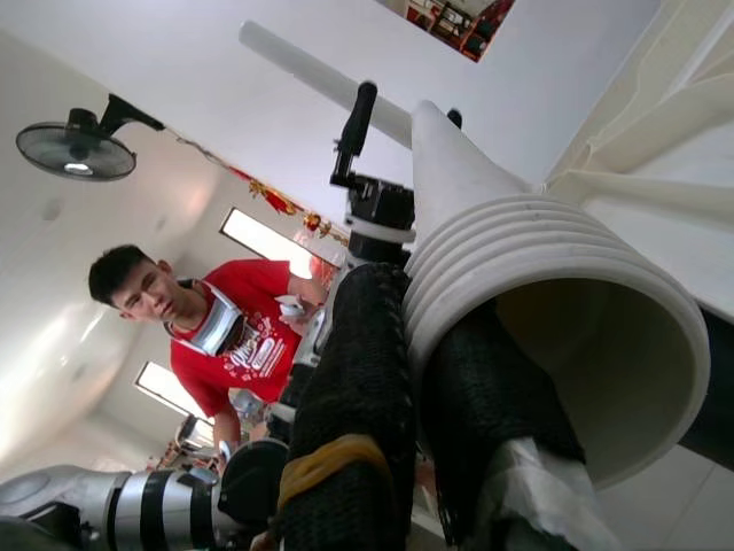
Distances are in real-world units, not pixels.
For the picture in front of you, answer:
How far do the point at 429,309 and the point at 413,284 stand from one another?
0.039 ft

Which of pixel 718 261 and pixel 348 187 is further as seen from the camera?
pixel 348 187

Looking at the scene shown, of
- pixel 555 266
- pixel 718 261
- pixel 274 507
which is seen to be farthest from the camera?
pixel 274 507

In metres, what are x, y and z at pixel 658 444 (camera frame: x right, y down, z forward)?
(0.050, 0.030, 0.080)

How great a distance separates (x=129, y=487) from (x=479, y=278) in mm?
393

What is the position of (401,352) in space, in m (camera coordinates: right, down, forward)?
(0.005, 0.012, 0.065)

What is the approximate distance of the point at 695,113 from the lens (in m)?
0.313

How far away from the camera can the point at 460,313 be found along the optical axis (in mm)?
66

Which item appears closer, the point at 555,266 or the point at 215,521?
the point at 555,266

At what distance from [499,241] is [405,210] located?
0.333m

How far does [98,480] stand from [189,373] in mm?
1096

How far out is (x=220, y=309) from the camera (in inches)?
55.77

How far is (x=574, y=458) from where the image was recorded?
0.069 meters

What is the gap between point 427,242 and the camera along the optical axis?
8.7 centimetres

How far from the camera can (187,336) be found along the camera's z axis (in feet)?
4.631

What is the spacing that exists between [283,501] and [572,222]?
6.3cm

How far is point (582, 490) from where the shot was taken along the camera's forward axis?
66 mm

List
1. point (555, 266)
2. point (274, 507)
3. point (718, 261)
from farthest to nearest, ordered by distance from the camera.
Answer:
point (274, 507) → point (718, 261) → point (555, 266)

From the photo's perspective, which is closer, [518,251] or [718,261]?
[518,251]

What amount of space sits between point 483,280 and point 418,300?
0.013 meters

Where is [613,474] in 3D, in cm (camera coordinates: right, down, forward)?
(4.5, 3.7, 8.4)

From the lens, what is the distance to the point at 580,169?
0.465 meters

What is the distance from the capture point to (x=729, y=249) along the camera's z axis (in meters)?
0.216
